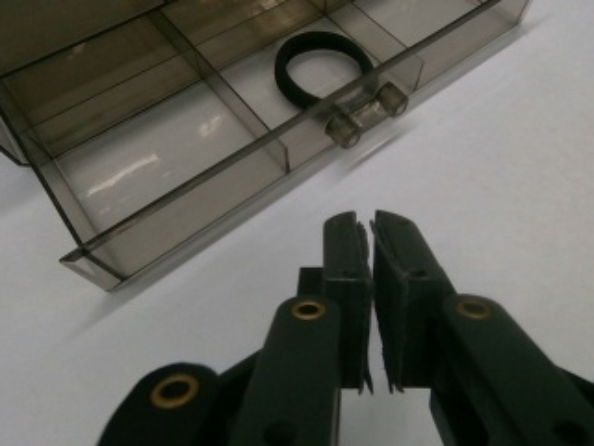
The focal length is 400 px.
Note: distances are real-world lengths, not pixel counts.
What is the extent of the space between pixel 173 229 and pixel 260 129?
57mm

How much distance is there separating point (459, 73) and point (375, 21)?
53 millimetres

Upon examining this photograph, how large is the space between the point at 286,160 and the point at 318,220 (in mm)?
26

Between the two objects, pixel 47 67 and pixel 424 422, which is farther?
pixel 47 67

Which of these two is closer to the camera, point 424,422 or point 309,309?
point 309,309

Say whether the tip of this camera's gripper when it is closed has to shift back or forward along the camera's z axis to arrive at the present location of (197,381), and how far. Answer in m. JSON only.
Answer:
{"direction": "back", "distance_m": 0.055}

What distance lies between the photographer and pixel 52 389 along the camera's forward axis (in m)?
0.133

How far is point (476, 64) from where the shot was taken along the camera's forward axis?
0.624ft

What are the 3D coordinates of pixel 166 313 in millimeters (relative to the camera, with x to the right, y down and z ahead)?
(-45, 31, 143)

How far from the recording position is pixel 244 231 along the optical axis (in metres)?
0.156

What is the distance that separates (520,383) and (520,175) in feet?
0.432

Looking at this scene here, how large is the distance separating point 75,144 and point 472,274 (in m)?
0.169

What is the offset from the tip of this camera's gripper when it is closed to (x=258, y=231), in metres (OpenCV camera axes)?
(-0.031, -0.004, 0.043)

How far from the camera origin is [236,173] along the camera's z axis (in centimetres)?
14.1

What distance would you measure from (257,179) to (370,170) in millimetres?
47

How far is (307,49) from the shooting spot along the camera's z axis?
0.640 feet

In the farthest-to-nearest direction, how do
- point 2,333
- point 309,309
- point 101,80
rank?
point 101,80
point 2,333
point 309,309

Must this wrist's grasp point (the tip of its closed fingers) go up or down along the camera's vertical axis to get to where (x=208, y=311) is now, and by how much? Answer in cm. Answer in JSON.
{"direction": "down", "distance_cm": 2.3}

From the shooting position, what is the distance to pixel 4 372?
0.449 feet

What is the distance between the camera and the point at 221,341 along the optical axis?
0.137m

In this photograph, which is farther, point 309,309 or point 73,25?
point 73,25

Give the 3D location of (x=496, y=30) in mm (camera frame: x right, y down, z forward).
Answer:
(98, -94, 191)

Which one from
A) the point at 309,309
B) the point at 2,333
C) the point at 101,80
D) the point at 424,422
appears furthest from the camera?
the point at 101,80

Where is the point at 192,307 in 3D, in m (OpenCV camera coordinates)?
(-0.036, 0.029, 0.143)

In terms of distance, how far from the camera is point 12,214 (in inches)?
6.50

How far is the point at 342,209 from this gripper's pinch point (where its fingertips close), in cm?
4.7

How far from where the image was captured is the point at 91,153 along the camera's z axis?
17.6cm
